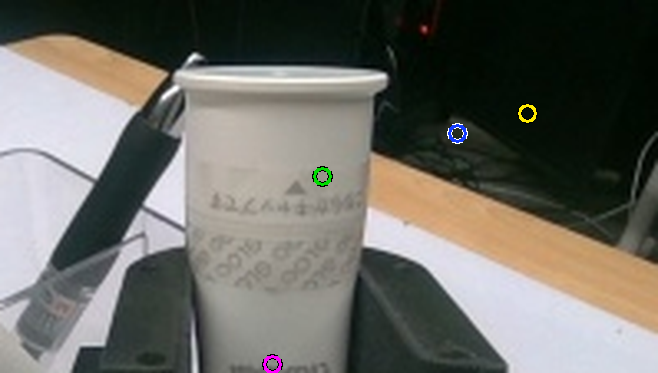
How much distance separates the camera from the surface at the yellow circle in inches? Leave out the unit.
78.2
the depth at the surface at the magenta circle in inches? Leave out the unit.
3.2
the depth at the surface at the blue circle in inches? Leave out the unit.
88.3
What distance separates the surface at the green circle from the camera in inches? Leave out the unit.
3.1
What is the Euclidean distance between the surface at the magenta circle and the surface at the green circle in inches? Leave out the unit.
0.9
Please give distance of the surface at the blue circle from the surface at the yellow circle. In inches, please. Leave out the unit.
11.4
